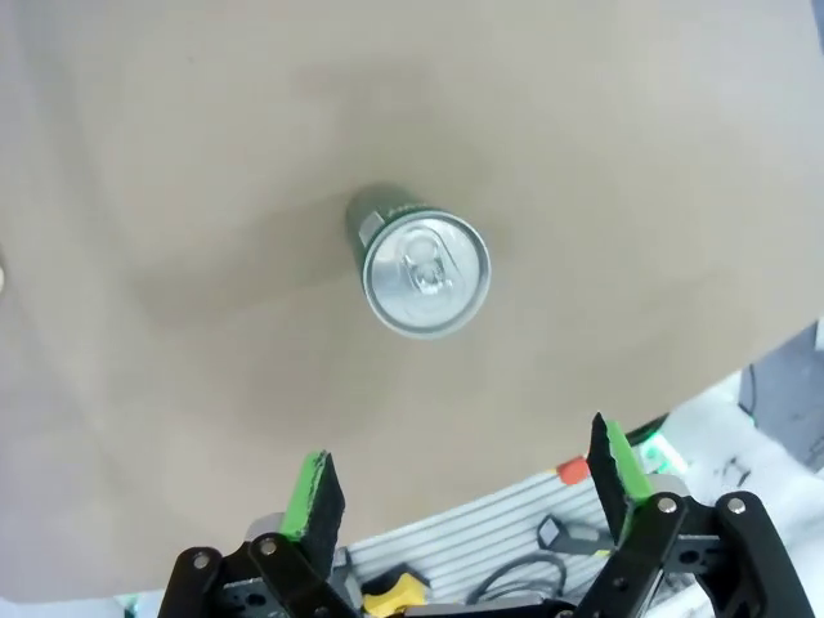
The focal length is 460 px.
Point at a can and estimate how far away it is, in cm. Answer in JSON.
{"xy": [421, 258], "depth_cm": 17.9}
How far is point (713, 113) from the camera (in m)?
0.31
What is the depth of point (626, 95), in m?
0.29
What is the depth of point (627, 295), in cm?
36.2
